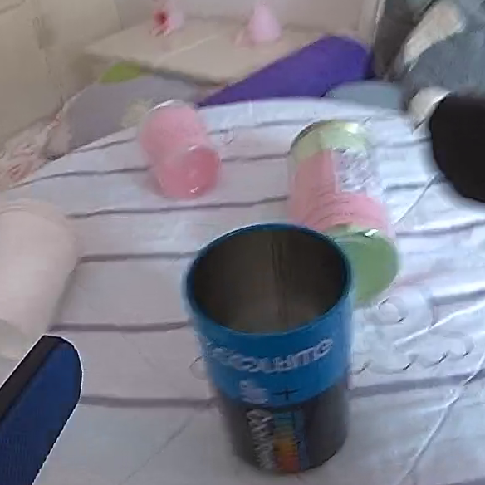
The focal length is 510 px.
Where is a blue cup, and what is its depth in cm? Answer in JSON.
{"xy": [265, 291], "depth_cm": 23.1}
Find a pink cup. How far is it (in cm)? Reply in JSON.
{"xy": [186, 164], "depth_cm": 41.2}
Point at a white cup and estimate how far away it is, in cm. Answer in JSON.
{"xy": [30, 258], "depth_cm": 30.2}
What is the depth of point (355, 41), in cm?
112.9
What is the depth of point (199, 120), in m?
0.439
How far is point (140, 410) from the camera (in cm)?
26.0
